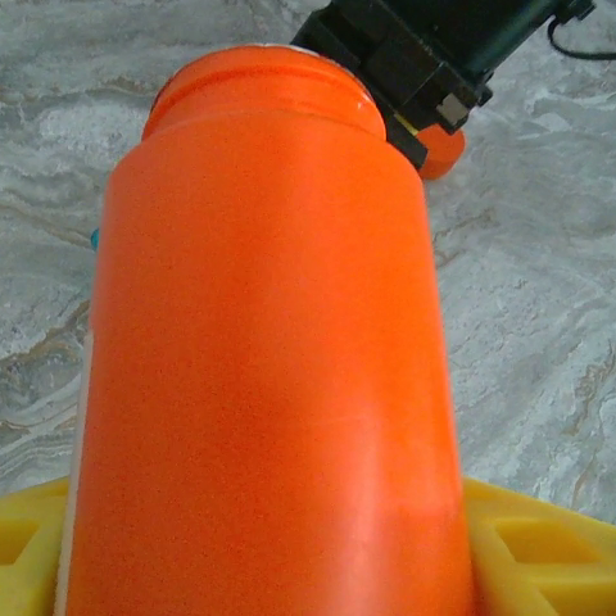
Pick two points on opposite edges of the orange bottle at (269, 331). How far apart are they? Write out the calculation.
True size ~ 4.8 cm
Edges: (91, 331), (442, 331)
Size in pixels = 442 - 91 = 351 px
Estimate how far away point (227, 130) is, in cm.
6.4
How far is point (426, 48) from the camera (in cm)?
16.0
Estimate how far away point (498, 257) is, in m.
0.313
